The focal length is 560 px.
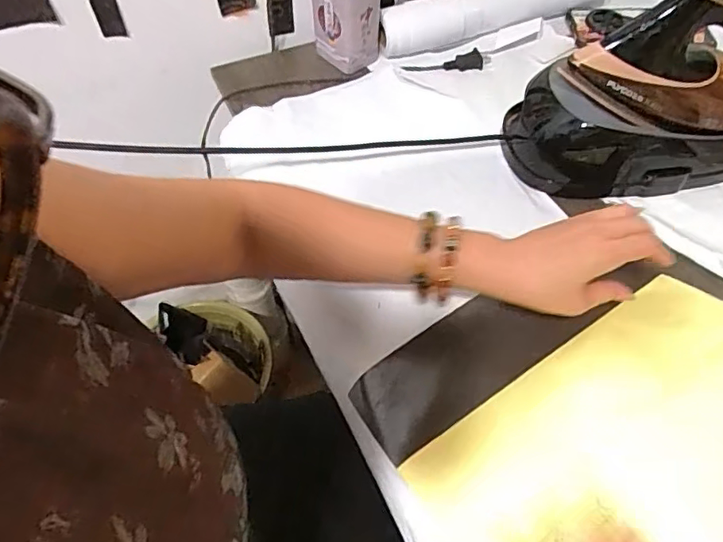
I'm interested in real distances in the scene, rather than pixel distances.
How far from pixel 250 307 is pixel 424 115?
21.80 inches

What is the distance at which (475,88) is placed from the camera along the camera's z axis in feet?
2.363

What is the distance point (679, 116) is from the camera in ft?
1.823

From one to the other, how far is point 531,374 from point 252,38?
559 millimetres

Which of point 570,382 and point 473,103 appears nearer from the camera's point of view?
point 570,382

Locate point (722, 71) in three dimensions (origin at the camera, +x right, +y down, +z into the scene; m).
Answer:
(0.378, -0.209, 0.550)

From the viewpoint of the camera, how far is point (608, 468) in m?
0.422

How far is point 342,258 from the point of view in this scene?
1.511ft

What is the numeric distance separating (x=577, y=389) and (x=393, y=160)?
1.086 feet

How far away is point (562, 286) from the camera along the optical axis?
17.55 inches

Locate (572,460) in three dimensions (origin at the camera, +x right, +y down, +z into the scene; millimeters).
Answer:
(165, 147, 432)

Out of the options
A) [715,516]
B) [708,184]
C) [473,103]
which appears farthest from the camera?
[473,103]

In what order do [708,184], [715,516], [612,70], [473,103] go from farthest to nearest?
[473,103] > [708,184] > [612,70] > [715,516]

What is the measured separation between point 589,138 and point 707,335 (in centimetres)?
22.9

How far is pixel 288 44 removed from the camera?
0.786 metres

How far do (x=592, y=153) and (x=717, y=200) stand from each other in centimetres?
16.6

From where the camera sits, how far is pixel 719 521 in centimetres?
41.3

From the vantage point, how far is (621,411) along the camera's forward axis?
17.59 inches

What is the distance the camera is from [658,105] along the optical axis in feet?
1.789

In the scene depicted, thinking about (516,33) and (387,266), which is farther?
(516,33)

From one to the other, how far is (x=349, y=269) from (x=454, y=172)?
0.245 meters

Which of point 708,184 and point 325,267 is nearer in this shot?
point 325,267

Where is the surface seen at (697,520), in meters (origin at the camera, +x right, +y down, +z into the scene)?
(0.253, 0.186, 0.411)
